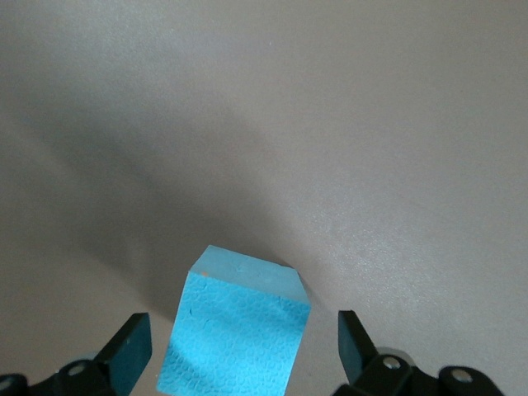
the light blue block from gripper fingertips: 20 mm
